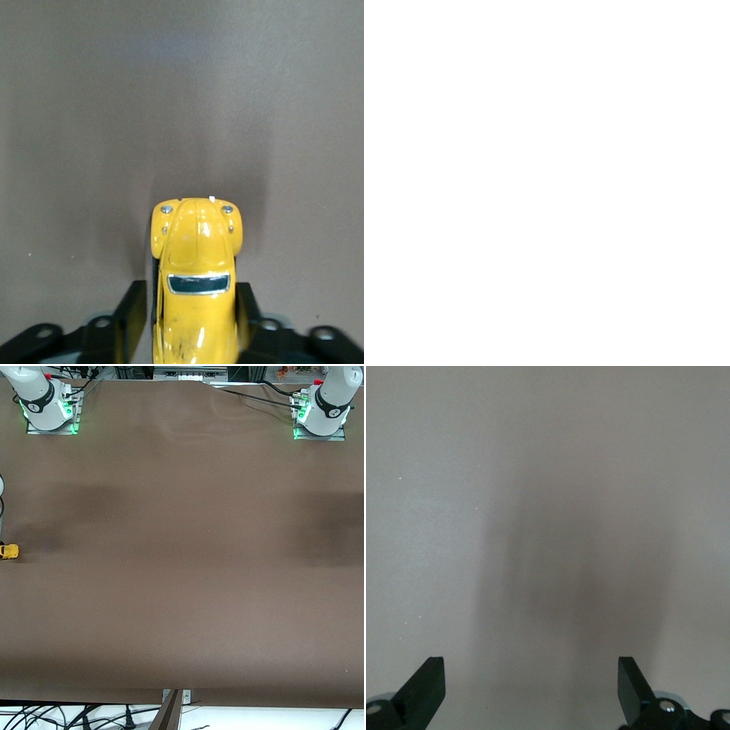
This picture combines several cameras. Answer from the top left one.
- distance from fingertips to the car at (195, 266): 42 mm.
